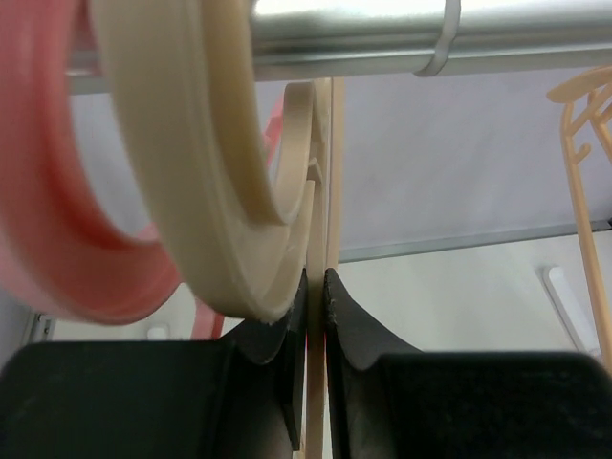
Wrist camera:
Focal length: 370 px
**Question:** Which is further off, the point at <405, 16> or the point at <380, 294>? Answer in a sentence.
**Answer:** The point at <380, 294> is further away.

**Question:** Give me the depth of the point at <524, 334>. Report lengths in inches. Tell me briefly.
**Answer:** Maybe 25.3in.

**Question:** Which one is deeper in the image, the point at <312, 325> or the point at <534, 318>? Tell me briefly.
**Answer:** the point at <534, 318>

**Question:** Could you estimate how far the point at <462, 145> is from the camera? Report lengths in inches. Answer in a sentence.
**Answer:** The point at <462, 145> sits about 21.6in away.

